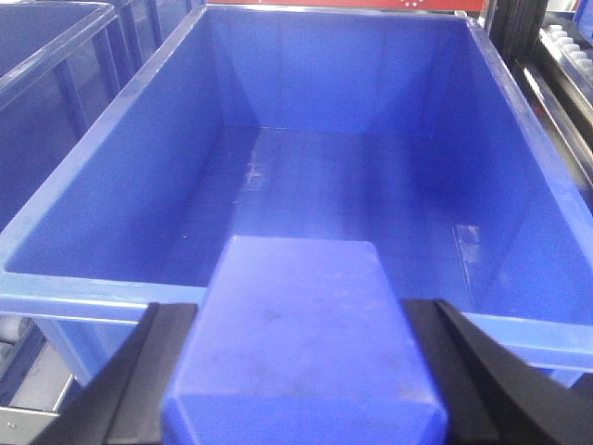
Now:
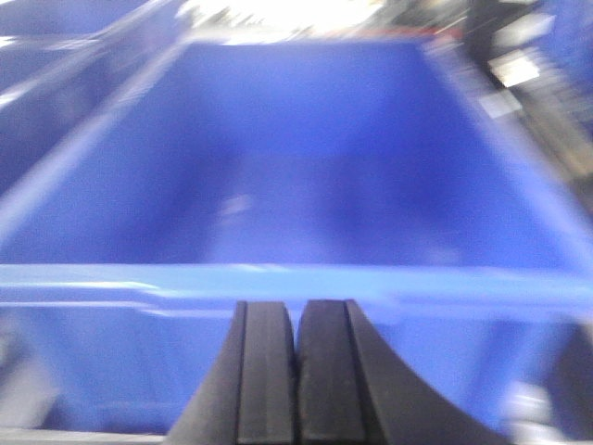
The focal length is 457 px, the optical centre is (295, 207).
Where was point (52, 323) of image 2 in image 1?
[73, 331]
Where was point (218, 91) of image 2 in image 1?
[238, 60]
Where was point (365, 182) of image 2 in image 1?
[387, 166]
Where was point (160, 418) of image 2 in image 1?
hidden
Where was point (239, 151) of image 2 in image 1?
[257, 124]
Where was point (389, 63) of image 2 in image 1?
[422, 40]
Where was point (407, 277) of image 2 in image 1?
hidden
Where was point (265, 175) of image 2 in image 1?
[283, 153]
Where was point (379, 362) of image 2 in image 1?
on the gripper
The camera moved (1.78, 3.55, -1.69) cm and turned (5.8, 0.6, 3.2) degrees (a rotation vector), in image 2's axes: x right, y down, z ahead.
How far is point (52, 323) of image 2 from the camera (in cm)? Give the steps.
Same point in image 1: (73, 331)
Lens distortion: small
With the camera's turn undone = (73, 331) rotated by (-5.8, -0.6, -3.2) degrees = (68, 396)
Parallax in y = 396 - 323 = 73 px
Pixels from centre = 396 - 207 = 189 px
Depth = (focal length × move down - pixels from centre × move ahead) / parallax = (457 × 3.55 - 189 × (-1.69)) / 73 = (1622.35 - (-319.41)) / 73 = 1941.76 / 73 = 26.6 cm
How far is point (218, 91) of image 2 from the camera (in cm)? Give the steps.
Same point in image 1: (238, 60)
Lens distortion: small
With the camera's turn undone = (238, 60) rotated by (-5.8, -0.6, -3.2) degrees = (228, 113)
Parallax in y = 113 - 91 = 22 px
Pixels from centre = 113 - 207 = -94 px
Depth = (focal length × move down - pixels from centre × move ahead) / parallax = (457 × 3.55 - (-94) × (-1.69)) / 22 = (1622.35 - 158.86) / 22 = 1463.49 / 22 = 66.5 cm
